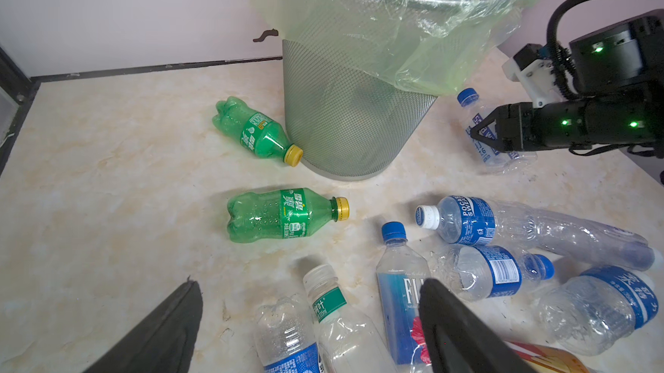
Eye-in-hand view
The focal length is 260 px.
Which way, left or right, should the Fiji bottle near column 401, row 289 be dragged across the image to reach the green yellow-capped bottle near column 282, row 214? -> Left.
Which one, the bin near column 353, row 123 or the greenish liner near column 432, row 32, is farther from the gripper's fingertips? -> The bin.
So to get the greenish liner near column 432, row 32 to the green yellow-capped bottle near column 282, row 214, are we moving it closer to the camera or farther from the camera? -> Farther.
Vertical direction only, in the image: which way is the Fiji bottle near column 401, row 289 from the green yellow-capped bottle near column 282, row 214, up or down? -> Down.
